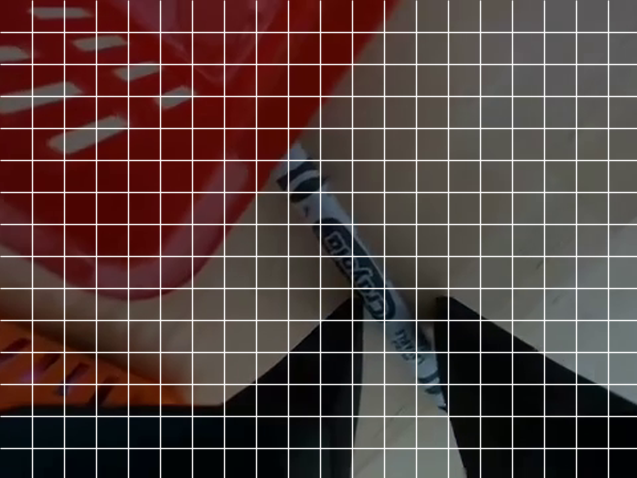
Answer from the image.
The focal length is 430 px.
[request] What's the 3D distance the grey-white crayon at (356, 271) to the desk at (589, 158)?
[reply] approx. 5.9 cm
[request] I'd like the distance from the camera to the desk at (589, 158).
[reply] approx. 9.2 cm
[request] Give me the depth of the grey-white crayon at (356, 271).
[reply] approx. 10.1 cm
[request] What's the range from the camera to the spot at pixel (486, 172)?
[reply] approx. 9.4 cm
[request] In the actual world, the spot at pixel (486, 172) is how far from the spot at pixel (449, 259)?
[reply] approx. 2.2 cm
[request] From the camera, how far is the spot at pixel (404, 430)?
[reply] approx. 12.0 cm
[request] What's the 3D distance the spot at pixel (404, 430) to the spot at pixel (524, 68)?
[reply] approx. 9.7 cm
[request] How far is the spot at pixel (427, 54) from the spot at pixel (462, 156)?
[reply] approx. 2.2 cm
